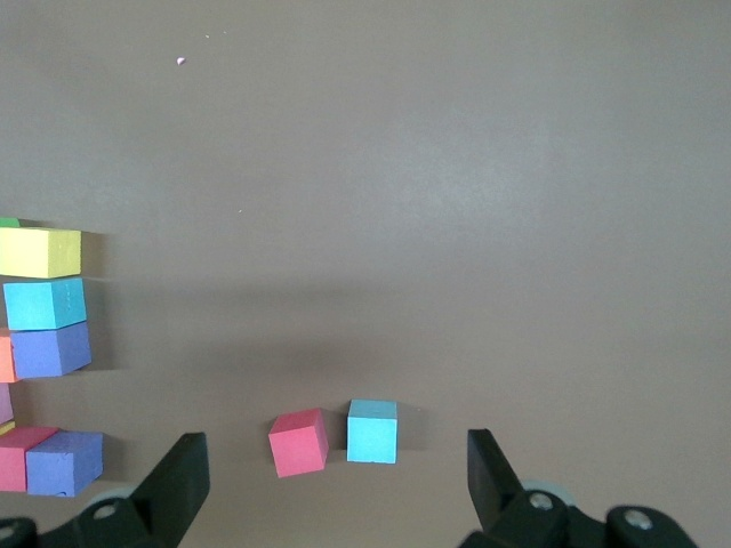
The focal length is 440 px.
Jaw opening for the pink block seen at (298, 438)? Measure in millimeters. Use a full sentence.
Width-wise, the pink block seen at (298, 438) comes in at 69 millimeters.

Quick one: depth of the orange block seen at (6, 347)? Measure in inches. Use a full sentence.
The orange block seen at (6, 347) sits 21 inches from the camera.

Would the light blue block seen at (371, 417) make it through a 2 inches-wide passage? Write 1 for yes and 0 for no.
0

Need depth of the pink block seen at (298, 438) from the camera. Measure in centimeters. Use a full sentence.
The depth of the pink block seen at (298, 438) is 55 centimeters.

